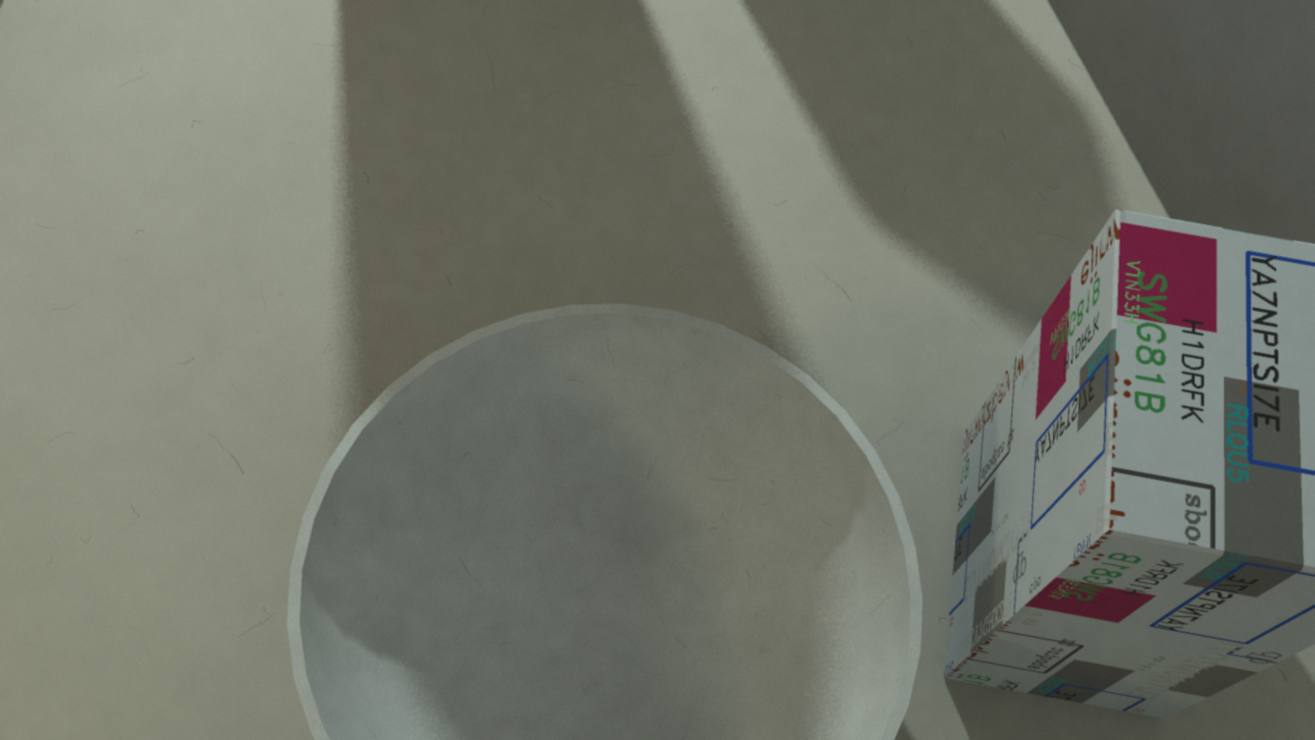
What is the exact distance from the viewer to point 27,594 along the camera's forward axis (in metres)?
0.398

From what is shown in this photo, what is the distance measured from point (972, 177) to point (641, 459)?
0.526 feet

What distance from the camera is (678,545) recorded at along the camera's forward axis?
41.0 cm

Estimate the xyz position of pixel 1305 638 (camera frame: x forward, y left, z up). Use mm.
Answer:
(317, -148, -61)

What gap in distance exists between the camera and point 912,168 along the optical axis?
18.77 inches

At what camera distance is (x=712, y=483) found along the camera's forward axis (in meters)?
0.408

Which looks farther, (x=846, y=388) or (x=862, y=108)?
(x=862, y=108)

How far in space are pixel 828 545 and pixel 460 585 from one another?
0.106 m

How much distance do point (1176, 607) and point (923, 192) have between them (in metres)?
0.198

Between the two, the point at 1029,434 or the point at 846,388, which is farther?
the point at 846,388

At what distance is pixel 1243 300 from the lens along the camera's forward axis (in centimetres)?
30.5

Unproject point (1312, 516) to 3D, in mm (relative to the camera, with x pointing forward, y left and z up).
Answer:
(285, -134, -30)

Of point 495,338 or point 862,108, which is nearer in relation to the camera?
point 495,338

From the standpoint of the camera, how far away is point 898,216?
0.468 meters

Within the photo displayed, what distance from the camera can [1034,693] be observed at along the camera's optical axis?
0.401 metres

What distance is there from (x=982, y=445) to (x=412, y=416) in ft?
0.540

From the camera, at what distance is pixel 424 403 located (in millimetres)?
378

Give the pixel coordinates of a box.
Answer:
[1146, 477]
